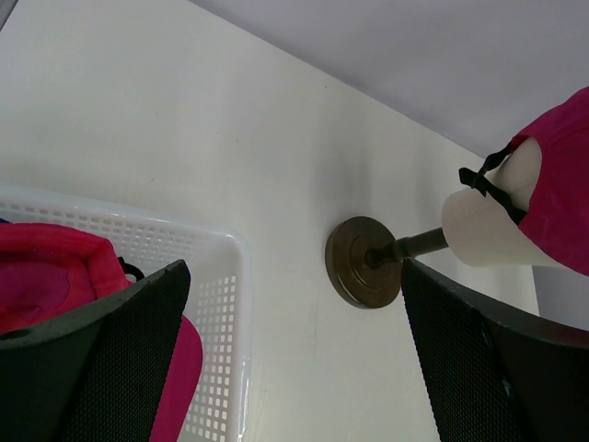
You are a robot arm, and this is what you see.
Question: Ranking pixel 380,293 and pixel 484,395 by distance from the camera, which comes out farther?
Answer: pixel 380,293

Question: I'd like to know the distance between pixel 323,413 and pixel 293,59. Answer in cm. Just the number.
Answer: 59.6

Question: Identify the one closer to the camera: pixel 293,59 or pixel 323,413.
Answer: pixel 323,413

